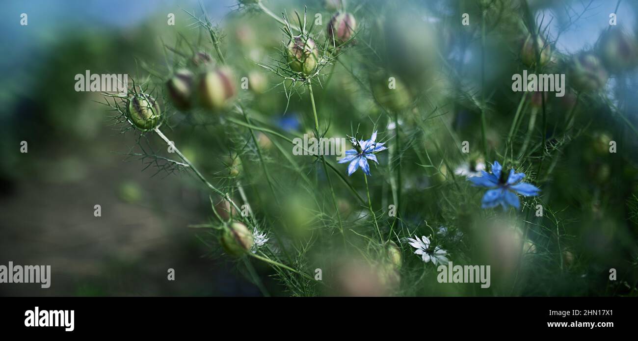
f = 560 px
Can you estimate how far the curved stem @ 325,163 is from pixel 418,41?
Around 10.3 centimeters.
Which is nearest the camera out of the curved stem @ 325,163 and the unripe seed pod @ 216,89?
The unripe seed pod.
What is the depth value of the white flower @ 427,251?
Around 34.7 centimeters.
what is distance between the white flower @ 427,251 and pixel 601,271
Around 11.7 centimeters.
